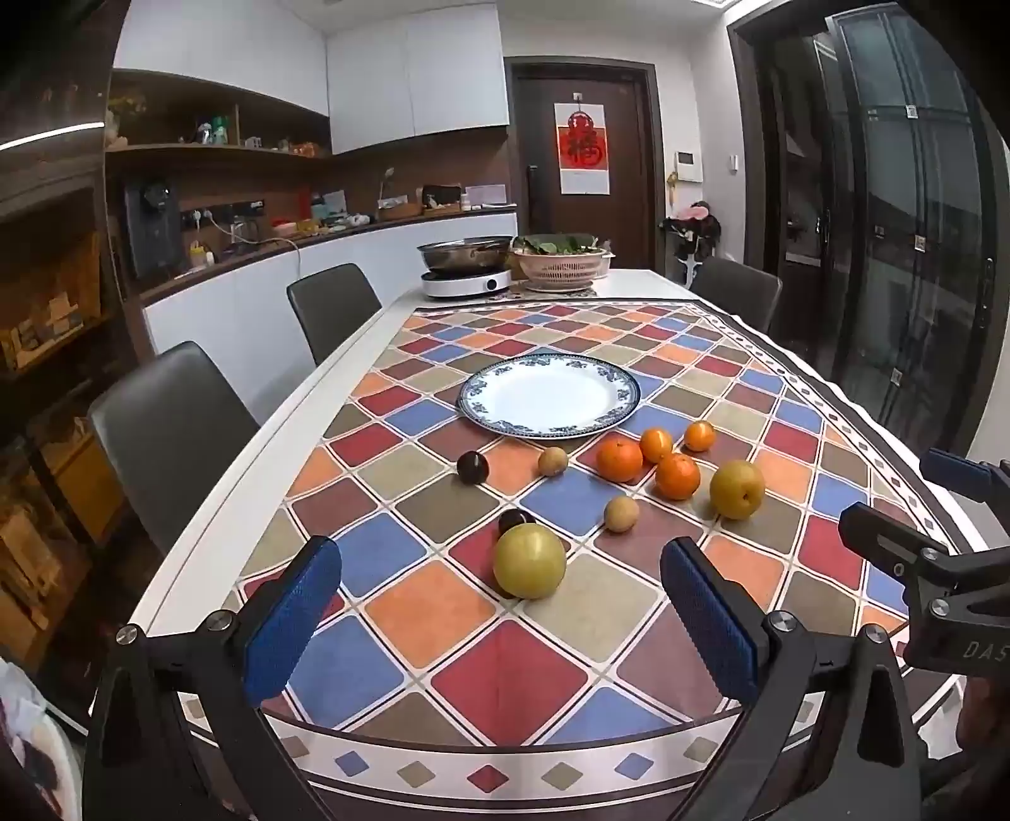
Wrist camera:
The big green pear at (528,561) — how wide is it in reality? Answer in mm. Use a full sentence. The big green pear at (528,561) has a width of 46 millimeters.
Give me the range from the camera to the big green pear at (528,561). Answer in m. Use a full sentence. The big green pear at (528,561) lies at roughly 0.226 meters from the camera.
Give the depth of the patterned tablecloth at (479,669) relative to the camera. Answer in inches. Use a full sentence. The distance between the lens and the patterned tablecloth at (479,669) is 7.8 inches.
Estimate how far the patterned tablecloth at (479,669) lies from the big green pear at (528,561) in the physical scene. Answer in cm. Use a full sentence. The segment joining the big green pear at (528,561) and the patterned tablecloth at (479,669) has a length of 7.4 centimeters.
